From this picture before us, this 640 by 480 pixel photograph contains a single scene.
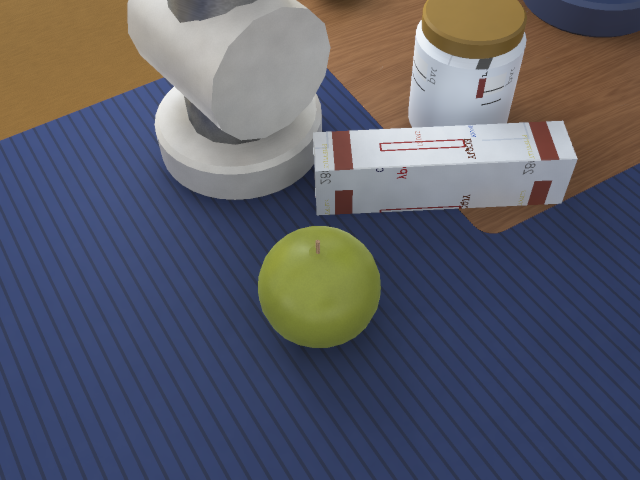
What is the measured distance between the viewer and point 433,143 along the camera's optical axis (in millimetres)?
506

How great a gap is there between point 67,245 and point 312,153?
19.2cm

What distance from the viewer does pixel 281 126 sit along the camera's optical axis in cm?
51.3

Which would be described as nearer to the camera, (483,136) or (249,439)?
(249,439)

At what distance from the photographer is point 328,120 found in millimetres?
595

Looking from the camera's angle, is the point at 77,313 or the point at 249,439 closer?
the point at 249,439

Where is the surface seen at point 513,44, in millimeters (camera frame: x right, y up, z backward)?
(135, 136, -498)

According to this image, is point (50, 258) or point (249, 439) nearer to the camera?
point (249, 439)

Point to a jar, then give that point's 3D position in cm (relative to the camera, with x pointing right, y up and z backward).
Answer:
[466,62], at (10.2, 12.4, -50.0)

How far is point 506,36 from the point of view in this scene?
1.608 ft

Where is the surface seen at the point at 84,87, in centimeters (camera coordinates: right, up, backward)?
(-33.5, 21.7, -101.9)

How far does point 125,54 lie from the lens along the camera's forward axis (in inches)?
40.15

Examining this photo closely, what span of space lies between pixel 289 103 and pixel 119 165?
15.6 cm

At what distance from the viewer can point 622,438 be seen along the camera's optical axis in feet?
1.372

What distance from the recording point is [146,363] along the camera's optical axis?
1.495 ft

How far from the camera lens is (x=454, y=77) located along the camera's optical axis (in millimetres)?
509

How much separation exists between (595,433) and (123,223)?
13.73 inches

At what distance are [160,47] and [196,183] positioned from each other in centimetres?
10.3
